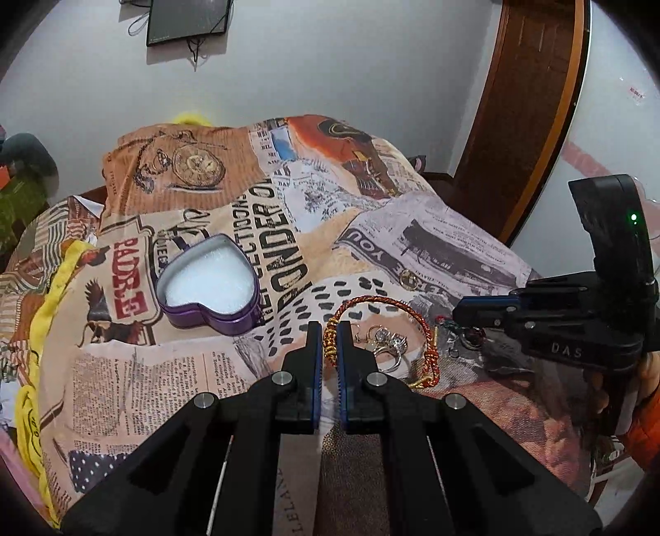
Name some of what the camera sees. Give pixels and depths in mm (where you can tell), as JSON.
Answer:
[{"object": "open purple heart-shaped tin", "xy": [210, 285], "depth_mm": 214}, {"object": "wooden door", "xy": [524, 124], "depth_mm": 1187}, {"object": "yellow cloth", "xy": [45, 330]}, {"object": "red-and-gold braided bracelet", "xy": [384, 303]}]

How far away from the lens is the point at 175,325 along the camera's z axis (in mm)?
203

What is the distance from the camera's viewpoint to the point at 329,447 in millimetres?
110

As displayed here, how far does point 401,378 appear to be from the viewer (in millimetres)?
150

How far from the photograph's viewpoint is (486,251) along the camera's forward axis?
310mm

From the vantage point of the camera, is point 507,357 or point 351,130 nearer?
point 507,357

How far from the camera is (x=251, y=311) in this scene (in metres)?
0.21

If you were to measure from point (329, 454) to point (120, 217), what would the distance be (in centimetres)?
49.6

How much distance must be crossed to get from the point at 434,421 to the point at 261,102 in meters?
1.46

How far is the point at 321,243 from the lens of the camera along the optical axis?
27.9cm

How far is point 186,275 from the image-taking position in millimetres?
217

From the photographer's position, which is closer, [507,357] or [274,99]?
[507,357]

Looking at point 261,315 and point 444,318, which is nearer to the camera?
point 444,318

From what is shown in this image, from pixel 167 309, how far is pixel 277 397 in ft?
0.55

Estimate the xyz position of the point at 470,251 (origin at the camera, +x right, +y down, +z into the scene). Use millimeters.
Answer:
(190, -20, 307)

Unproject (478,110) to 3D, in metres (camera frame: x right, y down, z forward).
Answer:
(1.204, -1.271, 1.521)

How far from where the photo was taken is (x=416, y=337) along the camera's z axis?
179 mm

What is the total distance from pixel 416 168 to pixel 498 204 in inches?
30.37
